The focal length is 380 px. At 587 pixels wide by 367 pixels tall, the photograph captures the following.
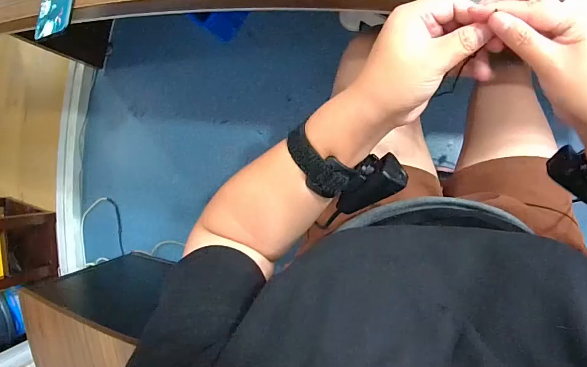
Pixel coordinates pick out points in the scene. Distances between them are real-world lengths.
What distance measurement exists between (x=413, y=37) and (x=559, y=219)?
36.6 centimetres

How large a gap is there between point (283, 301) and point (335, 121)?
0.444 ft

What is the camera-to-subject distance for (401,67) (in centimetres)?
24.5

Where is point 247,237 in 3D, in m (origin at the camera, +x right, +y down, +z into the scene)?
(-0.042, 0.048, 0.338)

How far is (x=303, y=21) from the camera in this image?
3.522 ft

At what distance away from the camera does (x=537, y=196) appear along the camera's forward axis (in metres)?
0.439

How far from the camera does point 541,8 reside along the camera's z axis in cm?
19.6

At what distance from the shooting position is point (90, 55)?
118.7cm

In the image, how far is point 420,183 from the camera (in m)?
0.500

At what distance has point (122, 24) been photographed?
1161 millimetres

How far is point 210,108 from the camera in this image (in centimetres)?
118.8

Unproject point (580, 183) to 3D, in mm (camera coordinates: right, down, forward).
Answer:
(255, 8, 275)

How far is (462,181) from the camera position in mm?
495

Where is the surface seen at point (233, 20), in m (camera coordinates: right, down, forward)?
(-0.212, -0.493, 1.118)
